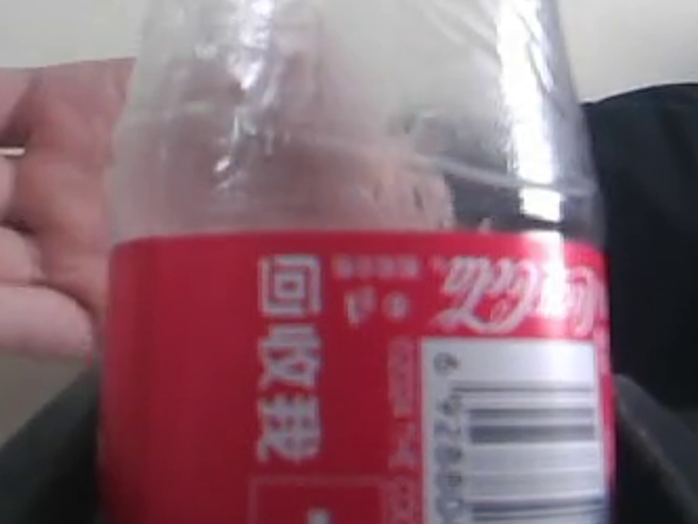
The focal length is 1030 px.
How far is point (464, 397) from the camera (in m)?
0.082
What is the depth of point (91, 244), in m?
0.237
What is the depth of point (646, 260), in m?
0.345
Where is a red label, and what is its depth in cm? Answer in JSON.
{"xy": [357, 428], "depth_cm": 8.0}
